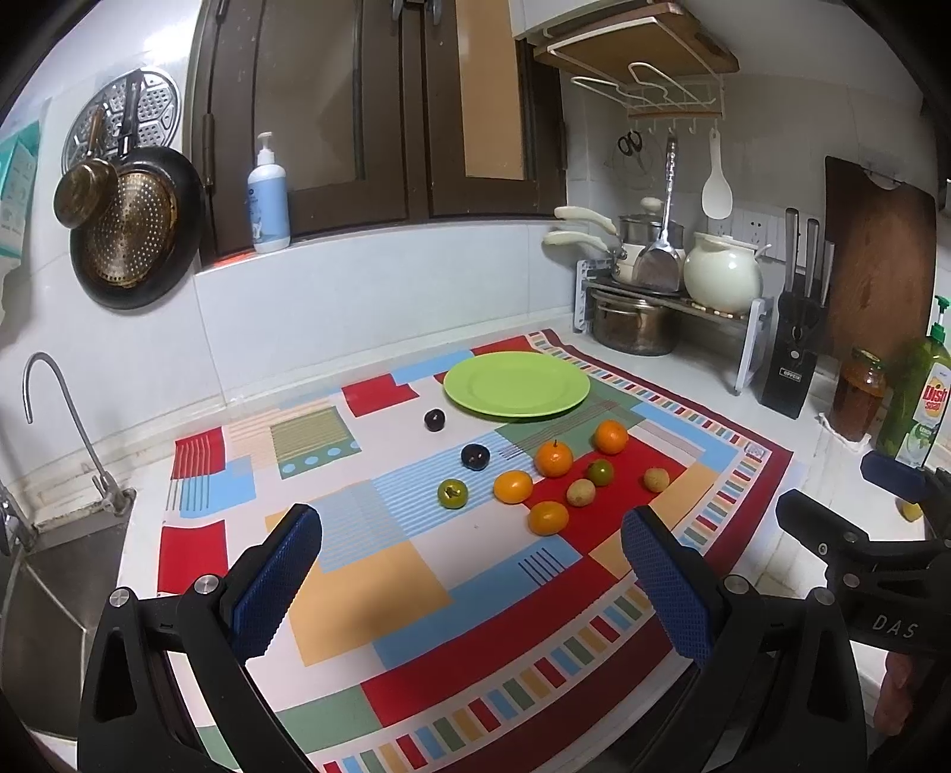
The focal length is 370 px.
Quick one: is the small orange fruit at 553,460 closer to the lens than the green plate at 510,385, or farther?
closer
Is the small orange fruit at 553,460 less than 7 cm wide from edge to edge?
yep
